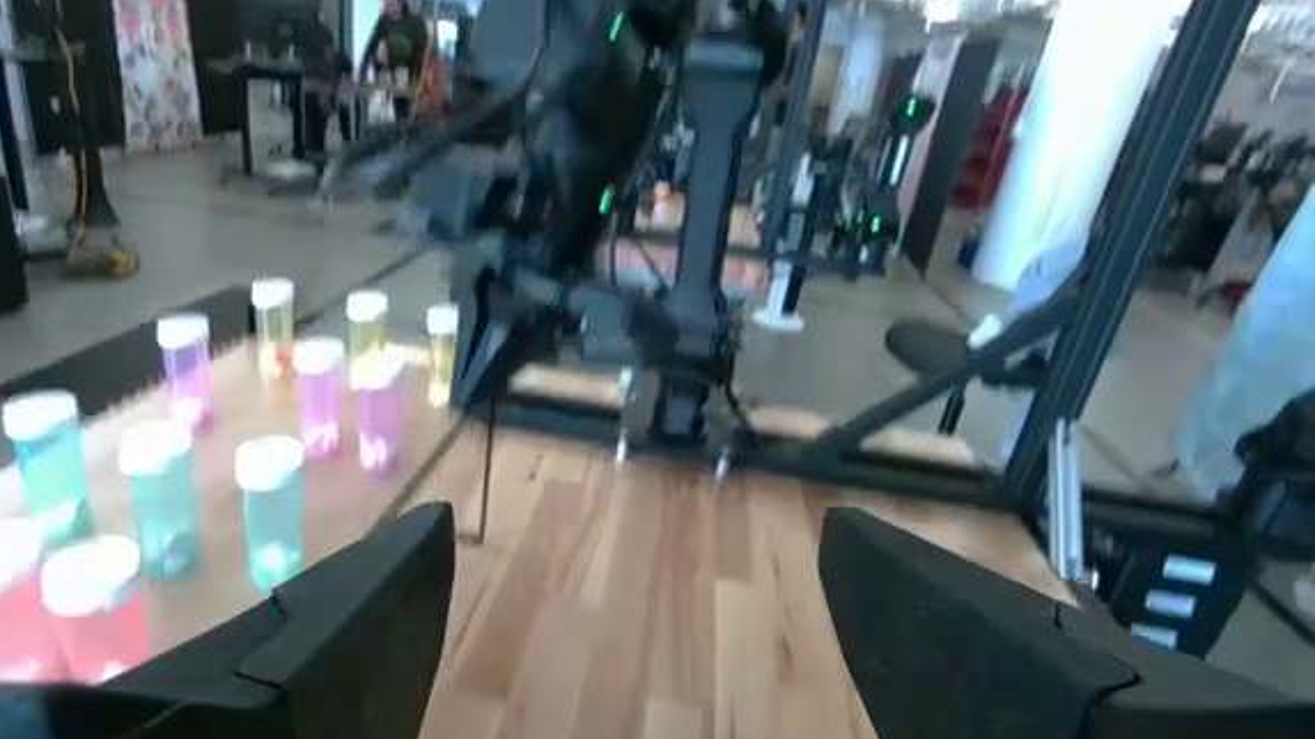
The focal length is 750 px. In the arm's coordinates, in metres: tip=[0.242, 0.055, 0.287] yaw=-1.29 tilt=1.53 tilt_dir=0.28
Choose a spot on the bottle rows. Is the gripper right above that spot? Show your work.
Bottle rows: at (157, 489)
Going straight down, the gripper lands: below the image
Offset right in the image ≈ -0.176 m
Offset up in the image ≈ 0.173 m
Image right, in the arm's axes = (cos(yaw), sin(yaw)) = (cos(-1.29), sin(-1.29)) = (0.277, -0.961)
Image up, in the arm's axes = (-sin(yaw), cos(yaw)) = (0.961, 0.277)
Move = offset right × image right + offset up × image up = -0.176 × (0.277, -0.961) + 0.173 × (0.961, 0.277) = (0.118, 0.217) m
Target = tip + move = (0.242, 0.055) + (0.118, 0.217) = (0.360, 0.272) m
Length of the move = √(0.118² + 0.217²) = 0.247 m
Lined up (within 0.02 m)? 0.247 ≥ 0.02, so no
